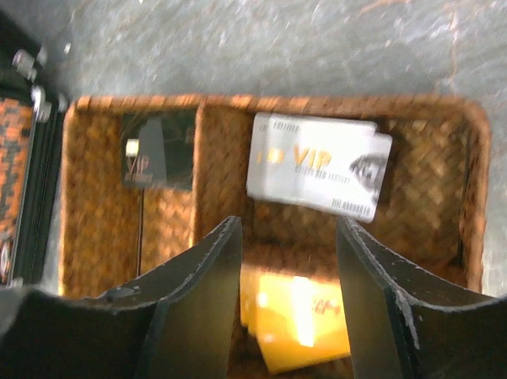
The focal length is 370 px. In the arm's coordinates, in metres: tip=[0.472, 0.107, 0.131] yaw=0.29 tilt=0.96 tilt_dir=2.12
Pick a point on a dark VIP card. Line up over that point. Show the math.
Dark VIP card: at (158, 134)
Spot straight below the gripper: (346, 210)
Offset right in the image ~ -0.126 m
Offset up in the image ~ 0.054 m
Image right, in the arm's axes = (cos(yaw), sin(yaw)) = (cos(0.29), sin(0.29)) = (0.958, 0.286)
Image up, in the arm's axes = (-sin(yaw), cos(yaw)) = (-0.286, 0.958)
Move = offset right * image right + offset up * image up = -0.126 * (0.958, 0.286) + 0.054 * (-0.286, 0.958) = (-0.136, 0.016) m
Target = tip + move = (0.472, 0.107) + (-0.136, 0.016) = (0.336, 0.123) m
Length of the move = sqrt((-0.136)**2 + 0.016**2) = 0.137 m
Lined up to begin with (within 0.02 m)? 0.137 >= 0.02, so no
